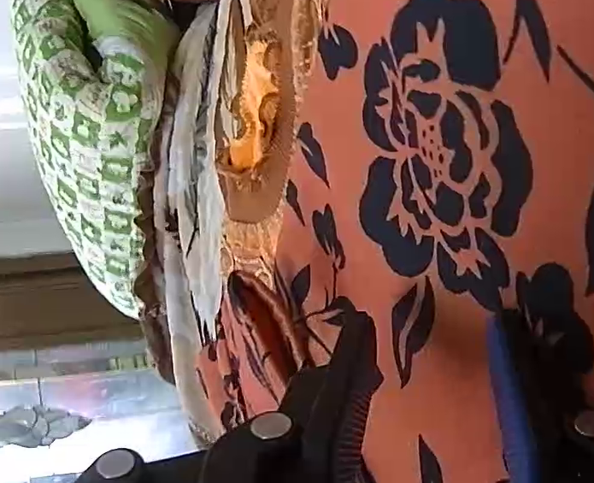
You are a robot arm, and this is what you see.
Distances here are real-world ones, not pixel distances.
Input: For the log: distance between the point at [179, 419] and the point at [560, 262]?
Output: 1178 millimeters.
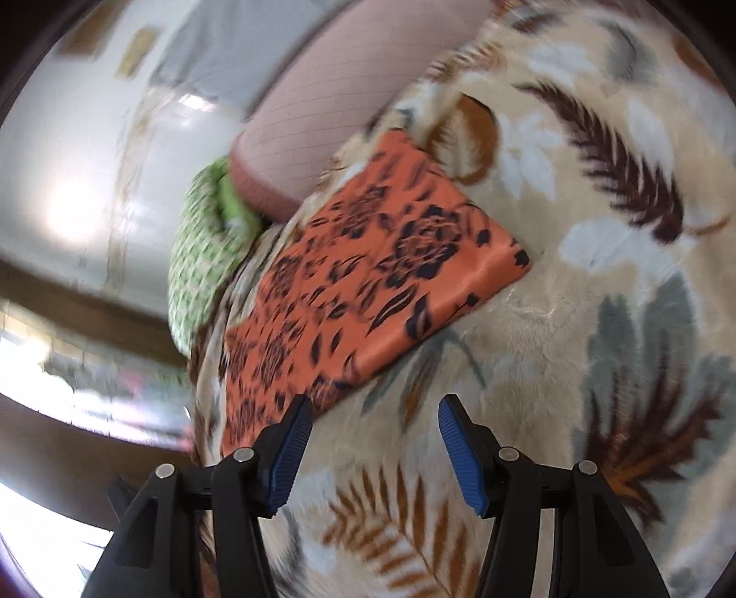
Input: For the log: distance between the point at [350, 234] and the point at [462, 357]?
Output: 183 millimeters.
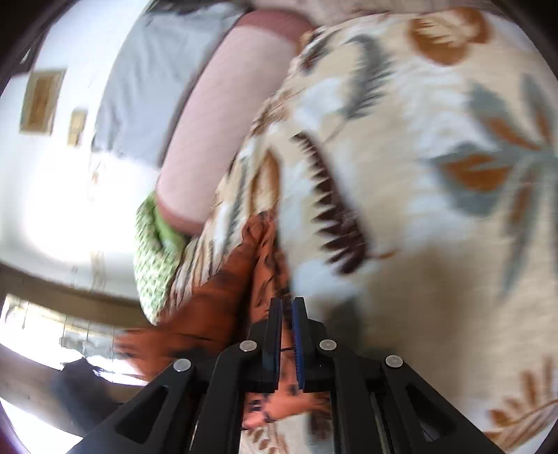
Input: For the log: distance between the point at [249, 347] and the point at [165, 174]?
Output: 744 millimeters.
